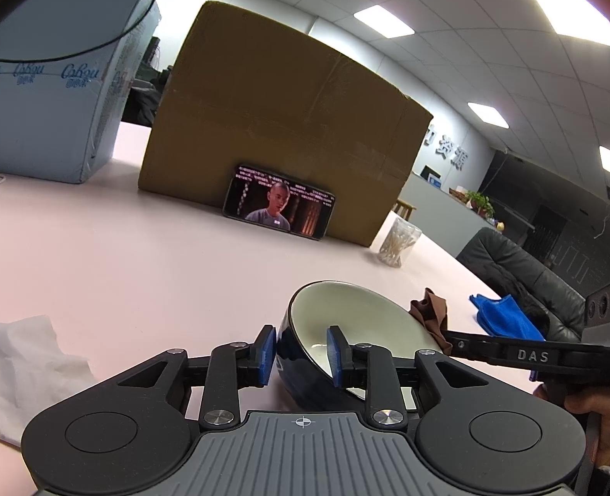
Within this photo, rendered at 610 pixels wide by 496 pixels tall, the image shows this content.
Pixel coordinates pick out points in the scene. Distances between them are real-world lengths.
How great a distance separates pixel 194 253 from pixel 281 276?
104mm

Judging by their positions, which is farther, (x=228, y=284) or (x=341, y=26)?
(x=341, y=26)

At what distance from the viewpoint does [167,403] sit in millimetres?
60

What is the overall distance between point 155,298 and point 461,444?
0.23m

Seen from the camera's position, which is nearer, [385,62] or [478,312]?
[478,312]

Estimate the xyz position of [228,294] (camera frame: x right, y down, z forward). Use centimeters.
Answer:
(-7.3, 4.3, 26.2)

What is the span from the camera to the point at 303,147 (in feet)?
1.43

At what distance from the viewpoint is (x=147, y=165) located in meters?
0.37

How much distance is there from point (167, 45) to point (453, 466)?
456.5 centimetres

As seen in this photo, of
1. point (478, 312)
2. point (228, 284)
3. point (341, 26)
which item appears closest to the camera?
point (228, 284)

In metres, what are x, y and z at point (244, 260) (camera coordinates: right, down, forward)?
(-0.071, 0.015, 0.331)

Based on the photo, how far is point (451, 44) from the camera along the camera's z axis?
2.51 meters

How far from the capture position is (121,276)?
214 mm

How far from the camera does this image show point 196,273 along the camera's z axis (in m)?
0.27

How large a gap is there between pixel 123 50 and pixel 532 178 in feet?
21.05

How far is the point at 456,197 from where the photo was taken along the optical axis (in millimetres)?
3905

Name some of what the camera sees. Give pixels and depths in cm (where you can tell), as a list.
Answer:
- bowl [354, 316]: 18.8 cm
- large cardboard box [281, 111]: 39.7 cm
- blue carton [53, 92]
- white tissue [29, 355]
- blue cloth [504, 312]: 50.3 cm
- phone [279, 206]: 44.9 cm

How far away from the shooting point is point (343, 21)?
10.397 ft
